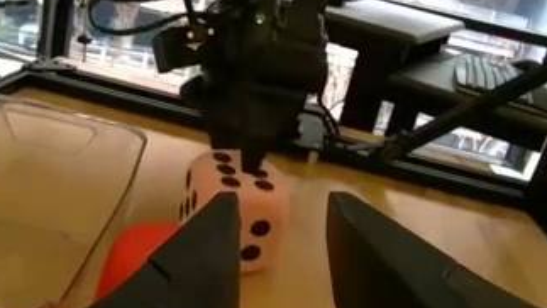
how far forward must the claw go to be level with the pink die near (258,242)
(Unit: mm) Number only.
281
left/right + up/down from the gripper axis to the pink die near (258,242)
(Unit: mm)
right 14 and down 185
